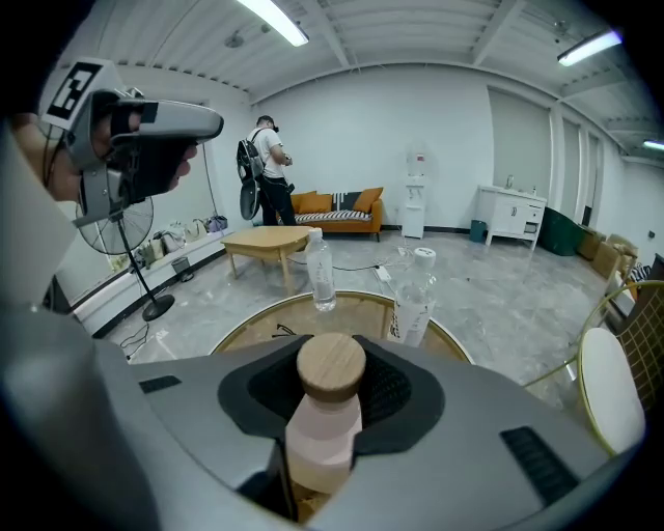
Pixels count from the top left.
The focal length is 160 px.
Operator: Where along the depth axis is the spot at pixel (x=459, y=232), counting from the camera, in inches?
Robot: It's 84.8 inches away.
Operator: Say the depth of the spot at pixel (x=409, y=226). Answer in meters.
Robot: The spot at pixel (x=409, y=226) sits about 2.080 meters away.
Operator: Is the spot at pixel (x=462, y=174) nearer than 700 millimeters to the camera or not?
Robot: no
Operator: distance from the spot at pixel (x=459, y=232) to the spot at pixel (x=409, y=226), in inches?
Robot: Around 38.6 inches.
